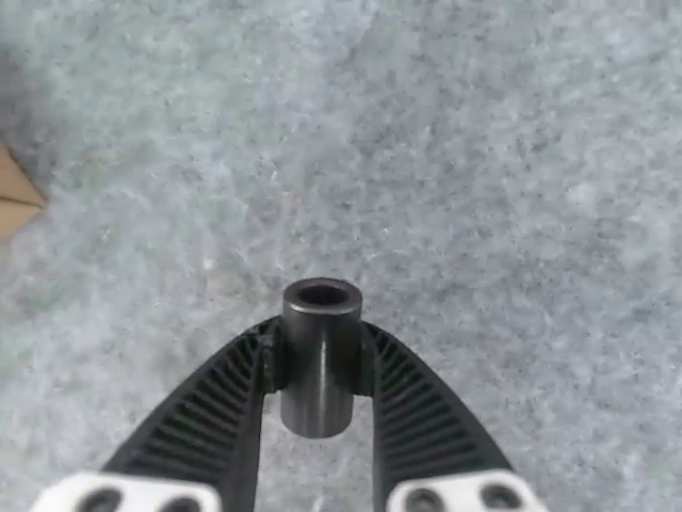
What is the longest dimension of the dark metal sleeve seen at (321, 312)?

4 cm

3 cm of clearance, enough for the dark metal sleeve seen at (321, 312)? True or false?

true

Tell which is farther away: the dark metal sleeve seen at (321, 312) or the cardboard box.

the cardboard box

